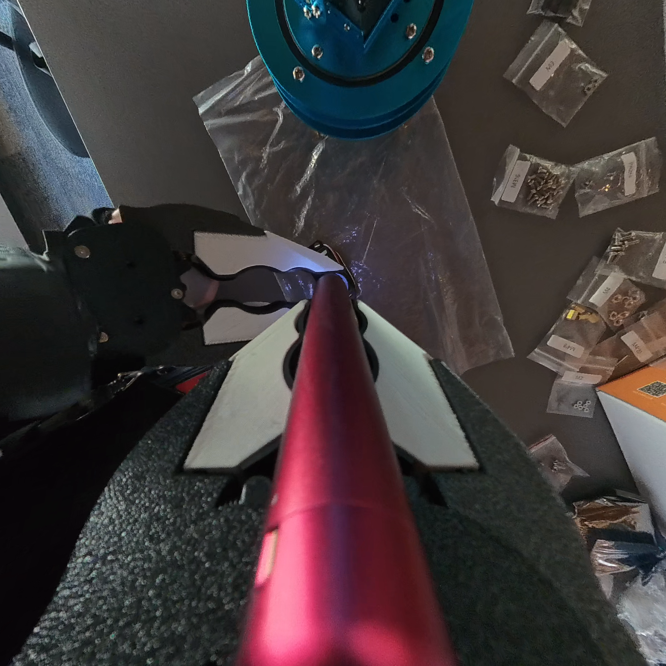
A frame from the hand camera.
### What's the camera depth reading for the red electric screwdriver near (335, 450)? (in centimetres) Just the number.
4.9

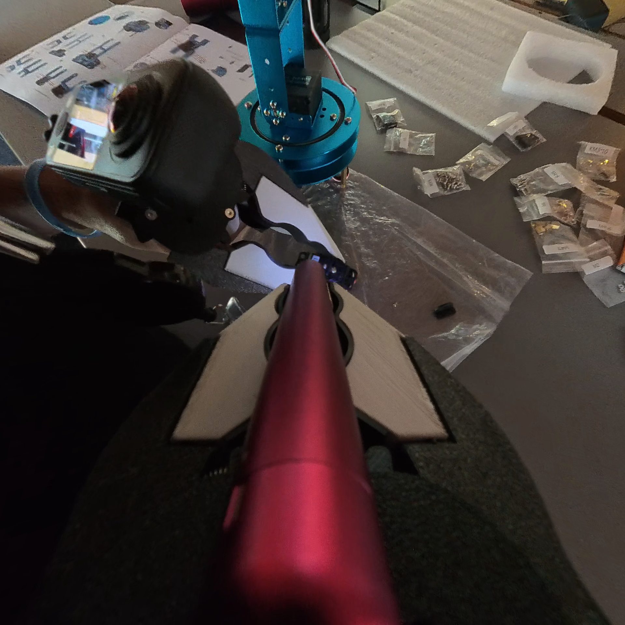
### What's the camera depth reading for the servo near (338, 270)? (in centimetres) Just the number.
22.6

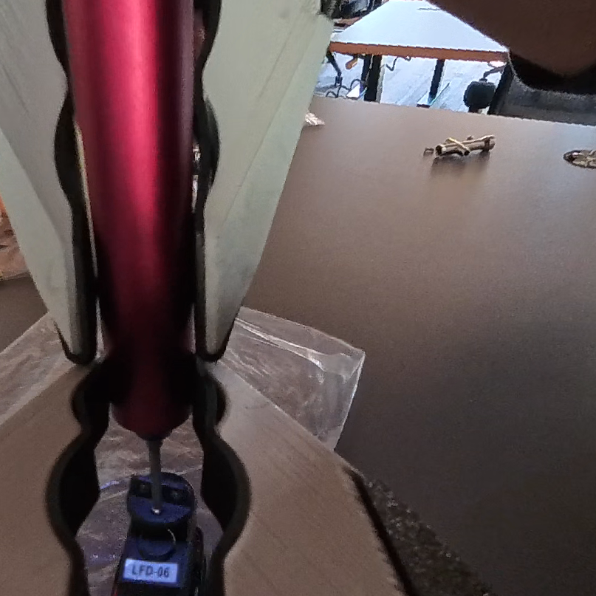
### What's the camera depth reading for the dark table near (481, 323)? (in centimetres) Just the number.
34.8

